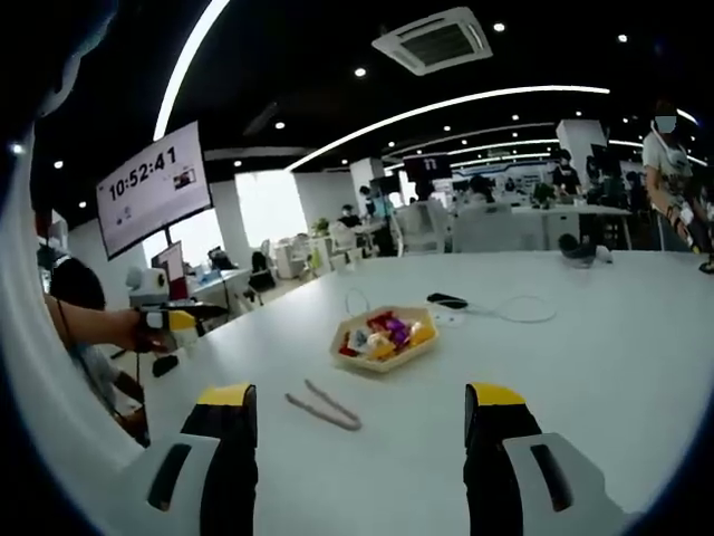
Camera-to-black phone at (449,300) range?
Approximately 0.53 m.
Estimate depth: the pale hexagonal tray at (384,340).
Approximately 0.41 m.
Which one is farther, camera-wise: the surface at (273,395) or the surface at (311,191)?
The surface at (311,191).
